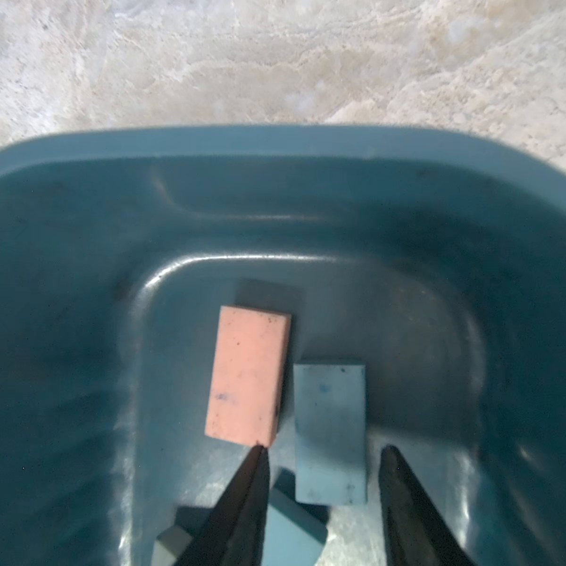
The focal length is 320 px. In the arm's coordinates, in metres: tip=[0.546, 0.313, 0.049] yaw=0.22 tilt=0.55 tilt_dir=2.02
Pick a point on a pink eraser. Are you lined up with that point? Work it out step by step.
Pink eraser: pixel (249, 376)
Going straight down, the gripper lands at: (333, 444)
Gap right in the picture ~ -0.030 m
Gap up in the picture ~ 0.021 m
Picture right, in the arm's axes = (cos(yaw), sin(yaw)) = (cos(0.22), sin(0.22)) = (0.976, 0.218)
Picture up, in the arm's axes = (-sin(yaw), cos(yaw)) = (-0.218, 0.976)
Move = gap right * picture right + gap up * picture up = -0.030 * (0.976, 0.218) + 0.021 * (-0.218, 0.976) = (-0.034, 0.014) m
Goal = tip + move = (0.546, 0.313) + (-0.034, 0.014) = (0.512, 0.327) m
Length of the move = sqrt((-0.034)**2 + 0.014**2) = 0.037 m
Lined up (within 0.02 m)? 0.037 >= 0.02, so no
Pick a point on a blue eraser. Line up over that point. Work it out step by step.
Blue eraser: pixel (329, 430)
Going straight down, the gripper lands at: (333, 444)
Gap right in the picture ~ -0.001 m
Gap up in the picture ~ 0.004 m
Picture right, in the arm's axes = (cos(yaw), sin(yaw)) = (cos(0.22), sin(0.22)) = (0.976, 0.218)
Picture up, in the arm's axes = (-sin(yaw), cos(yaw)) = (-0.218, 0.976)
Move = gap right * picture right + gap up * picture up = -0.001 * (0.976, 0.218) + 0.004 * (-0.218, 0.976) = (-0.002, 0.004) m
Goal = tip + move = (0.546, 0.313) + (-0.002, 0.004) = (0.544, 0.317) m
Length of the move = sqrt((-0.002)**2 + 0.004**2) = 0.004 m
Lined up already (within 0.02 m)? 0.004 < 0.02, so yes
